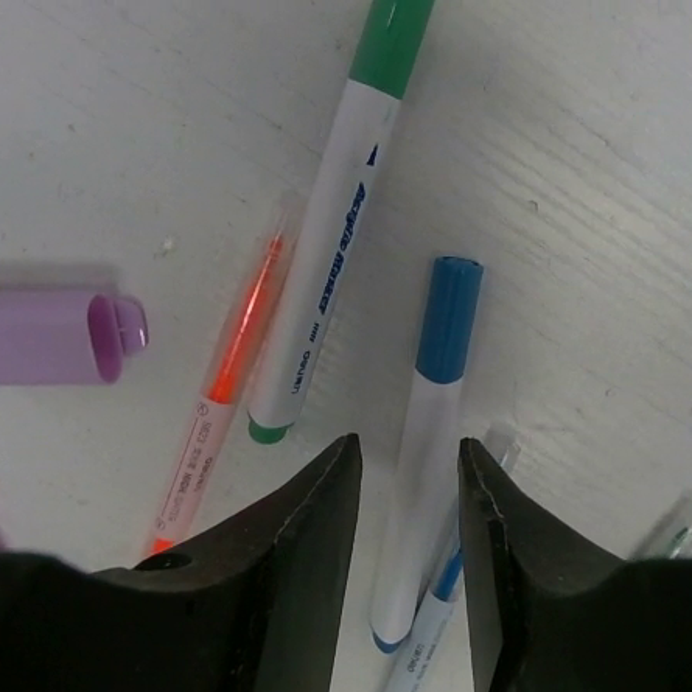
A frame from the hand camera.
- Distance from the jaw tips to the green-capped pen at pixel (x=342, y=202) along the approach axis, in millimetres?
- 40 mm.
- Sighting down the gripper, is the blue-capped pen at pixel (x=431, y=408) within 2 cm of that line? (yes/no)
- Yes.
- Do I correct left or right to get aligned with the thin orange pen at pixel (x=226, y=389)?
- Left.
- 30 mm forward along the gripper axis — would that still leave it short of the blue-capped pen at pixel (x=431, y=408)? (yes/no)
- No.
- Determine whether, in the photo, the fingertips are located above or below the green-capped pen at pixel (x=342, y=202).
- Below.
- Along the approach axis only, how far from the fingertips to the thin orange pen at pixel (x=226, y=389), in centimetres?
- 1.9 cm.
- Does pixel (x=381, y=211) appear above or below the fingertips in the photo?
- Above.
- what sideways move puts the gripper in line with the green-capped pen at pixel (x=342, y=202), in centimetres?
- Left: 1.5 cm.
